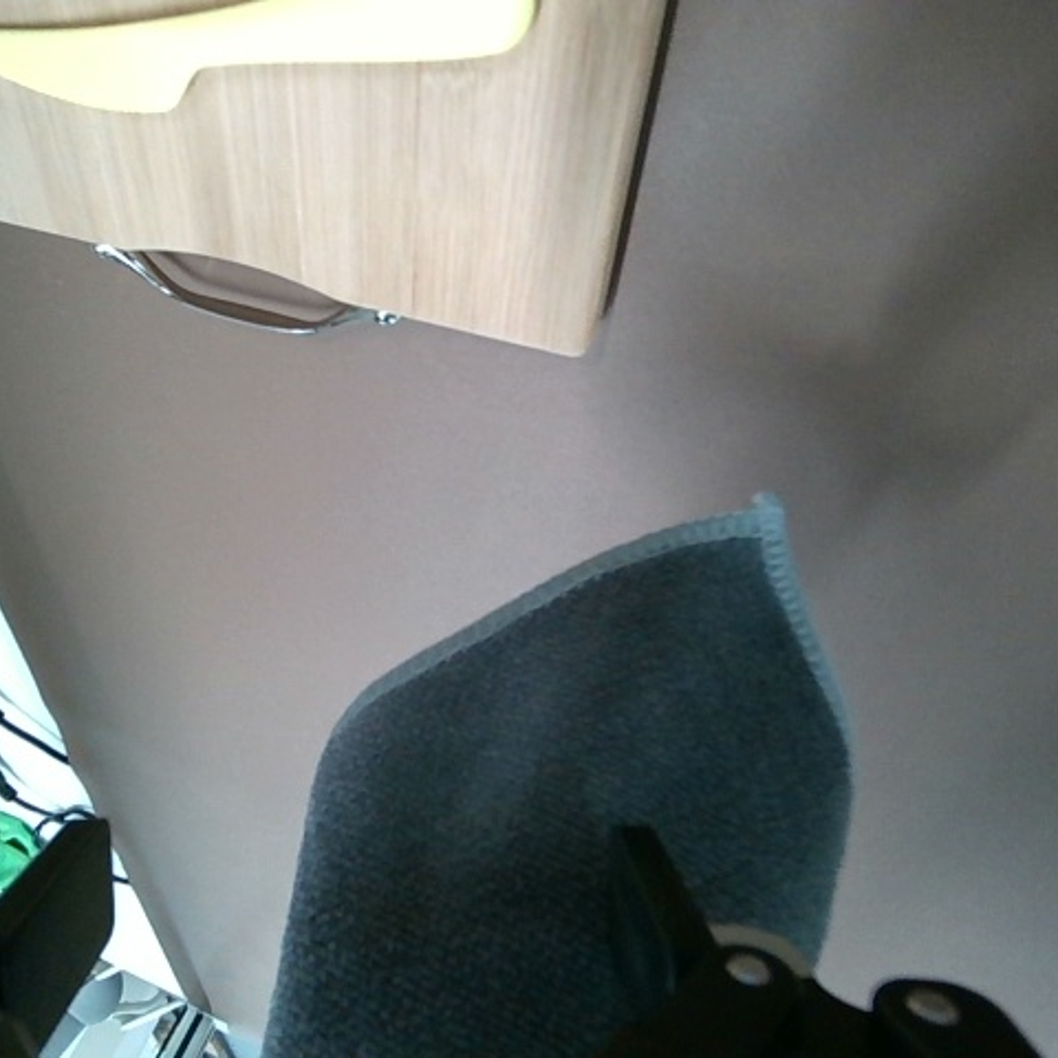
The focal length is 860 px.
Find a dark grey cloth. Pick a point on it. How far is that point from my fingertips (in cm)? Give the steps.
Where the fingertips would meet: pixel (368, 843), depth ≈ 16.4 cm
Dark grey cloth: pixel (655, 688), depth ≈ 16.5 cm
Forward = object depth - fingertip depth = 16.5 - 16.4 = 0.1 cm
Right of the fingertips ≈ 5.6 cm
Down from the fingertips ≈ -2.9 cm
Total distance = √(forward² + right² + down²) = √(0.1² + 5.6² + (-2.9)²) = 6.3 cm
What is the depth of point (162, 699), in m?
0.526
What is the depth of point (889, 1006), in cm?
9.7
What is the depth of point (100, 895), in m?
0.146
